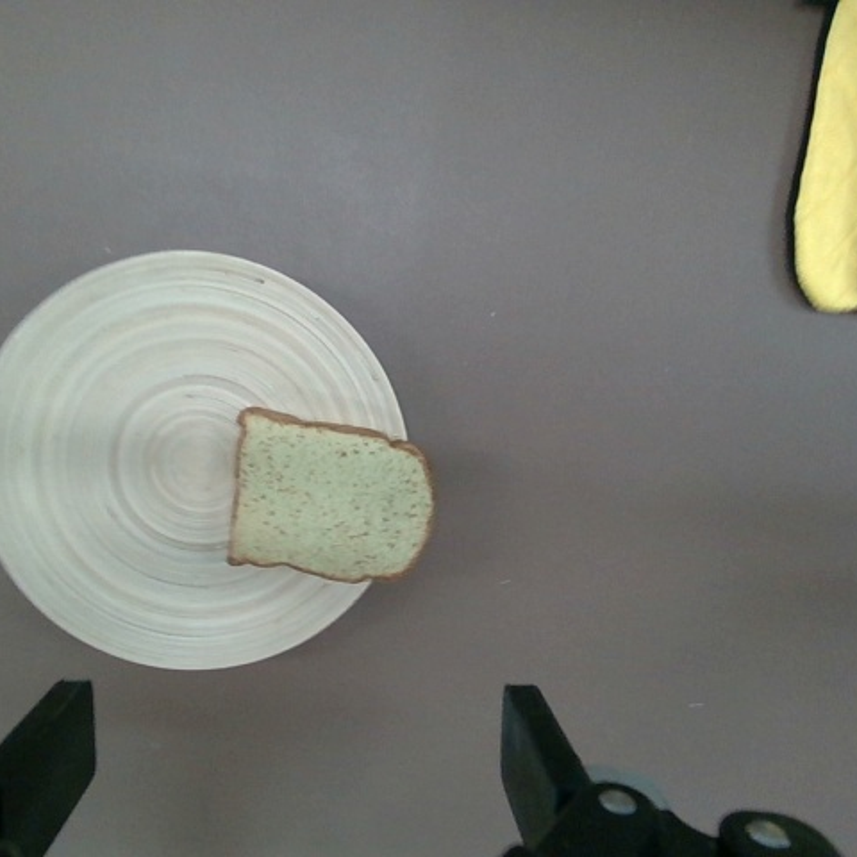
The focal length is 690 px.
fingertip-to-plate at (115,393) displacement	Left 153mm, up 64mm and forward 331mm
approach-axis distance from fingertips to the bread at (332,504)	321mm
